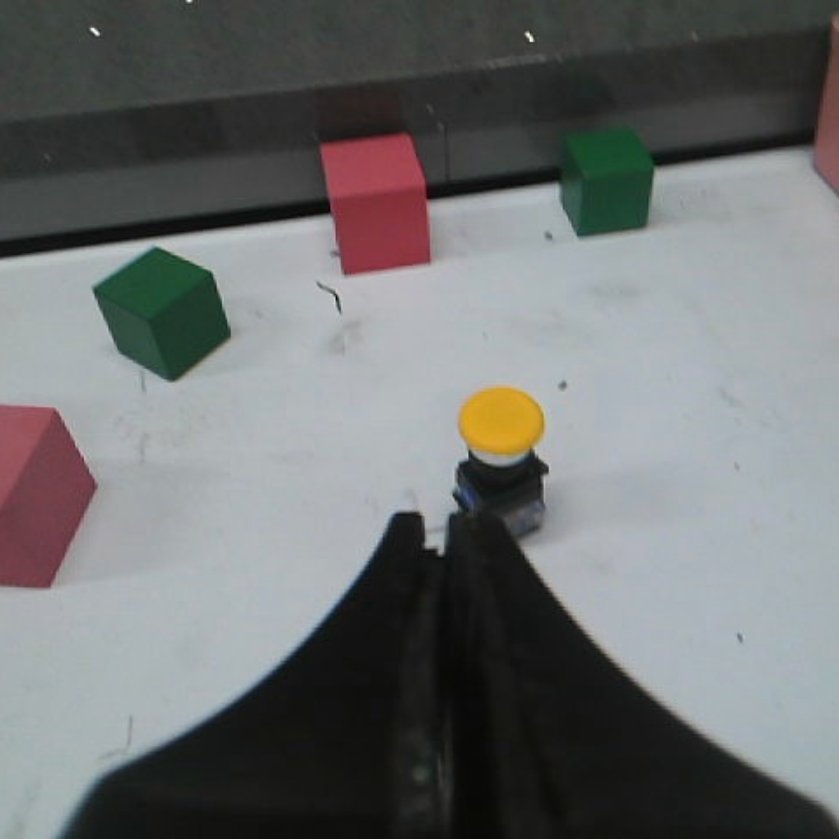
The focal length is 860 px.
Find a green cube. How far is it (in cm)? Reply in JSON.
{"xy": [161, 305], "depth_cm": 46.9}
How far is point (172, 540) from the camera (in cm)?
41.9
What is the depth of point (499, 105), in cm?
57.2
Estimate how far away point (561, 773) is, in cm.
6.2
